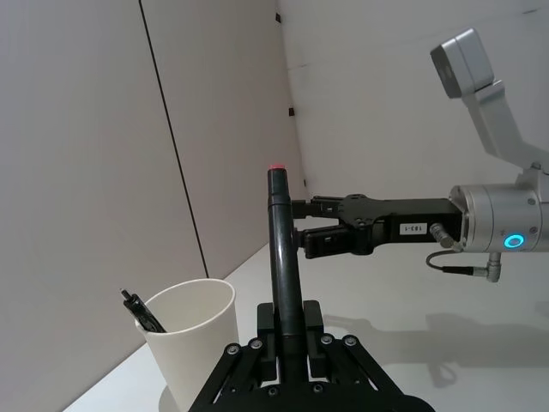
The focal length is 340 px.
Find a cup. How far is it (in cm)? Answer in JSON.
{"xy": [195, 312], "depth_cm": 34.4}
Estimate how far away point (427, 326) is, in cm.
39.7
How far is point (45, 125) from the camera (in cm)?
35.0
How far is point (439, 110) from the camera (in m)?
0.653
